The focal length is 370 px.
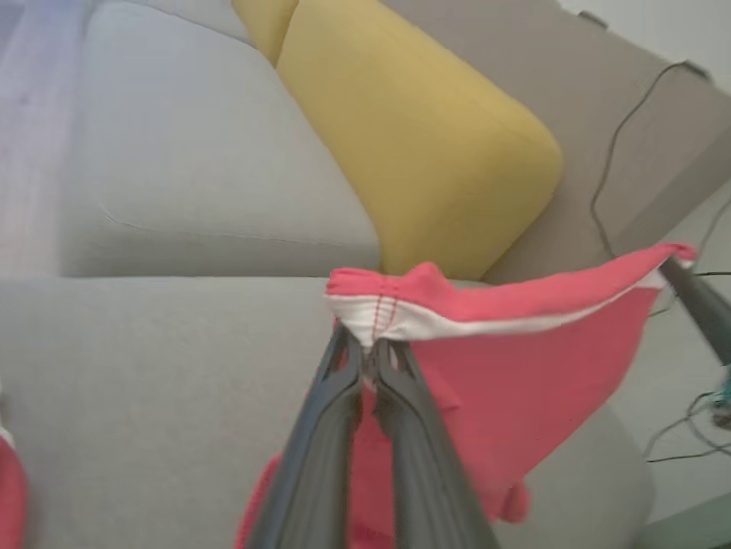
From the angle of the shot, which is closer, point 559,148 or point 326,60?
point 559,148

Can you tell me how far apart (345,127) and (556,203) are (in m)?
0.564

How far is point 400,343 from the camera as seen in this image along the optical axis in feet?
0.303

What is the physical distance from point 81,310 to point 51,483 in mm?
168

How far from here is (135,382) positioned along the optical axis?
0.342 m

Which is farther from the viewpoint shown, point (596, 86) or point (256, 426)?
point (596, 86)

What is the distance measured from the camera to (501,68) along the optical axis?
96.7 centimetres

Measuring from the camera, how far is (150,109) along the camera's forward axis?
0.713 metres

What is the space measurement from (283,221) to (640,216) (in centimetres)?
69.5

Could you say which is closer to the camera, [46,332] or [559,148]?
[46,332]

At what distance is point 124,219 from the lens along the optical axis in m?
0.541

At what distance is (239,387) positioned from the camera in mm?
383

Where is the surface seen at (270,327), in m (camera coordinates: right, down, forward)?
(-0.116, 0.064, 0.460)

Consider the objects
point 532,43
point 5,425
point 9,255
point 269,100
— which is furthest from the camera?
point 269,100

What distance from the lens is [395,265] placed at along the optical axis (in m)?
0.838

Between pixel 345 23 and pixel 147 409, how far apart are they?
3.727 feet

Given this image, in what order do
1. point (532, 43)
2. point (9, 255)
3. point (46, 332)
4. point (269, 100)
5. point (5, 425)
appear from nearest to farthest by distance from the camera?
1. point (5, 425)
2. point (46, 332)
3. point (9, 255)
4. point (532, 43)
5. point (269, 100)

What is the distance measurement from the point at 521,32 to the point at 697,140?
0.508 metres

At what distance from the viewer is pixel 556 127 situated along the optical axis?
33.22 inches

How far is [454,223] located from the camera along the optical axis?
0.764m

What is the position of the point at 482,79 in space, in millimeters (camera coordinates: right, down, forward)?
(263, -441, 830)

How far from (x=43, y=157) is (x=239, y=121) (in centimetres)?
59.0

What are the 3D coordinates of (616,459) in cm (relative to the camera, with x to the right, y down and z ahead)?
(39.9, 29.4, 59.2)
